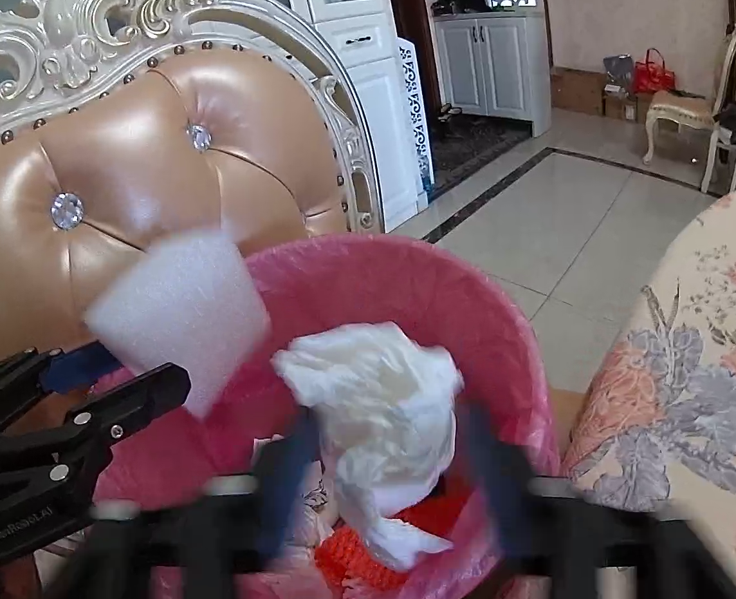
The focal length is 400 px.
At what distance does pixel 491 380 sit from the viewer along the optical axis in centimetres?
18.4

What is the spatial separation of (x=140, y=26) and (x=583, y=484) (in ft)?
1.521

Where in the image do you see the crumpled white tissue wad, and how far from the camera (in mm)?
(381, 398), 116 mm

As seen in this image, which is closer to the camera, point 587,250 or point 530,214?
point 587,250

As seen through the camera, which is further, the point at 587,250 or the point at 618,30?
the point at 618,30

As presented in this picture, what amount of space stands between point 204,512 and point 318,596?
20.2 cm

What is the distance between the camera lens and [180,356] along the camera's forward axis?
15.2 cm

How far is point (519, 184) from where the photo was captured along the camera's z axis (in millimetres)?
2054

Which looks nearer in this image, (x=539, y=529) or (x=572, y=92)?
(x=539, y=529)

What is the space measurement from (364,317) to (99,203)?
205 millimetres

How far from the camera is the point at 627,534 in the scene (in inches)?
2.27

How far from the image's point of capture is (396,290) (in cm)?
25.3

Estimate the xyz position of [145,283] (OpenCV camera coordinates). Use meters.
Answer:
(-0.090, -0.007, 0.142)

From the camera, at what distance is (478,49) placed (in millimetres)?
2480

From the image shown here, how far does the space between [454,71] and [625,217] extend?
188.5 centimetres

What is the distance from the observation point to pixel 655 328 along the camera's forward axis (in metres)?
0.199

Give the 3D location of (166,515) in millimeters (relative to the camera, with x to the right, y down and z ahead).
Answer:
(-46, 47, 70)

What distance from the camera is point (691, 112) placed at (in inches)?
62.76
